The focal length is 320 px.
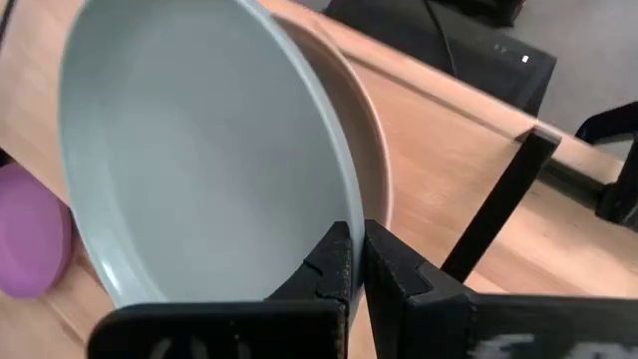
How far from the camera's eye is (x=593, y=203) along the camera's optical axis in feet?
0.844

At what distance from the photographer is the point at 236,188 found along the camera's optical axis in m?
0.139

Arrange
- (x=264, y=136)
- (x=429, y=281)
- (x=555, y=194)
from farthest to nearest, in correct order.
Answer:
(x=555, y=194)
(x=264, y=136)
(x=429, y=281)

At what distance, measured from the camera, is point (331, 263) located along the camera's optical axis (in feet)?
0.240

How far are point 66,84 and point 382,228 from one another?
163 millimetres

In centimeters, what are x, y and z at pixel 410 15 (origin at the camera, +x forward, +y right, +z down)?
(65.6, 17.2, -33.8)

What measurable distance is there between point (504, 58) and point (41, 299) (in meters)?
0.888

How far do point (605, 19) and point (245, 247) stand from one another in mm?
1261

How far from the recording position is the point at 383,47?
0.324 metres

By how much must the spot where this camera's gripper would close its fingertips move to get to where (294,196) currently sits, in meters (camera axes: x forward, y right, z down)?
(0.013, -0.022, -0.013)

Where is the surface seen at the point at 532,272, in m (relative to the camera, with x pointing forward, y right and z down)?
(0.282, 0.182, 0.081)

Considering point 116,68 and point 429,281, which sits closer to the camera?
point 429,281

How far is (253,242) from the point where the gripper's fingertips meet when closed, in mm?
52

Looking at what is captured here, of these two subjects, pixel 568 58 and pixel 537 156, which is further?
pixel 568 58

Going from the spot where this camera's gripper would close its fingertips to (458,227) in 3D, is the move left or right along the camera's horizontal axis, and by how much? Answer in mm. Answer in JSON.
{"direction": "right", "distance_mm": 56}

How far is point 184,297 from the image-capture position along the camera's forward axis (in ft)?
0.538

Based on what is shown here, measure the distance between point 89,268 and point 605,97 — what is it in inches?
51.21

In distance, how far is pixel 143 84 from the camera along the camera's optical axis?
0.489ft

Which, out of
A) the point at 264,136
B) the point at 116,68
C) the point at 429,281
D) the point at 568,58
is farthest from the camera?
the point at 568,58

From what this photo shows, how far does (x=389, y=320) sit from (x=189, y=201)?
11.6 centimetres

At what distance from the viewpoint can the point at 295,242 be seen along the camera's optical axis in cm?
12.7

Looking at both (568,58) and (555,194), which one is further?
(568,58)

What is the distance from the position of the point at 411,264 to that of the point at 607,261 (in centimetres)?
29.0

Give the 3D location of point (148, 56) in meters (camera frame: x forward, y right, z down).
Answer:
(0.141, -0.078, -0.055)

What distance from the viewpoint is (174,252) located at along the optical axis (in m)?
0.164

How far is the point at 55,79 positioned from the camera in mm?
264

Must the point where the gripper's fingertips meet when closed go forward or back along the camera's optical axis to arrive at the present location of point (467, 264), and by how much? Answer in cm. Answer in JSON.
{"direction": "forward", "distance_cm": 2.7}
